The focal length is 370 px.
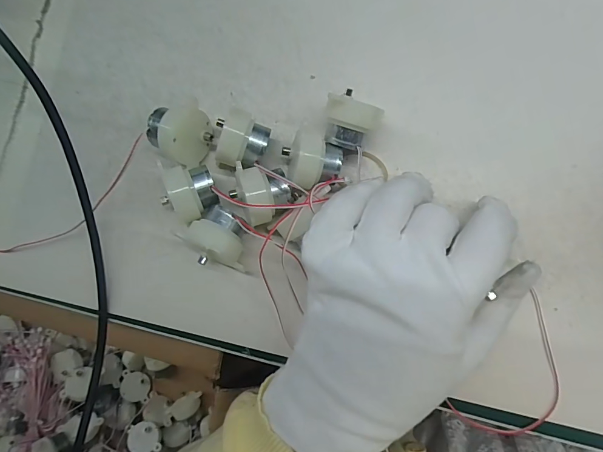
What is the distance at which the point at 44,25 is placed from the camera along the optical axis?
0.246 metres

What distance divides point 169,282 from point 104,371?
268mm

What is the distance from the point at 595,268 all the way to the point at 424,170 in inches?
4.32

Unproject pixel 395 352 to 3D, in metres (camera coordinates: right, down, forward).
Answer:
(0.041, 0.055, 0.163)

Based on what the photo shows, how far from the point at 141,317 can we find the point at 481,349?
0.195 meters

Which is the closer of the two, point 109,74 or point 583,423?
point 583,423

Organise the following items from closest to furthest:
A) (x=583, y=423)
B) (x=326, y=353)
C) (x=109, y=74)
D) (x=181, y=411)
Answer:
(x=326, y=353) < (x=583, y=423) < (x=109, y=74) < (x=181, y=411)

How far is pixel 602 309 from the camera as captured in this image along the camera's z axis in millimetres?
208

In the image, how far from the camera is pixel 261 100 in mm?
234

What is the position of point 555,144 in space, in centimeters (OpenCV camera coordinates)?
(14.8, -4.8, 21.8)

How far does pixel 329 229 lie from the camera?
7.15 inches

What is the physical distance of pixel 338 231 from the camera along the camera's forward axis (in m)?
0.182

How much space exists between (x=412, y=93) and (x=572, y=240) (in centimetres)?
12.7

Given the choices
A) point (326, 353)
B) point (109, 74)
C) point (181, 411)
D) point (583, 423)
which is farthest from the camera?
point (181, 411)

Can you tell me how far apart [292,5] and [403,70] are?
8.2 centimetres

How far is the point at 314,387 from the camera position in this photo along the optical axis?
17.8 centimetres

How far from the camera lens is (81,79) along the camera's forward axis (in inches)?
9.55

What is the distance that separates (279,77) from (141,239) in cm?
13.2

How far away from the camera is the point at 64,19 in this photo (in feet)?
0.813

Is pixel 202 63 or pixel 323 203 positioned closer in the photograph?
pixel 323 203

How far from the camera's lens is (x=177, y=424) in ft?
1.410

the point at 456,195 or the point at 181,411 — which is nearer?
the point at 456,195

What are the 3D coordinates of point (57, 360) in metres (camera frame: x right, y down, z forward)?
(-0.270, 0.149, 0.412)
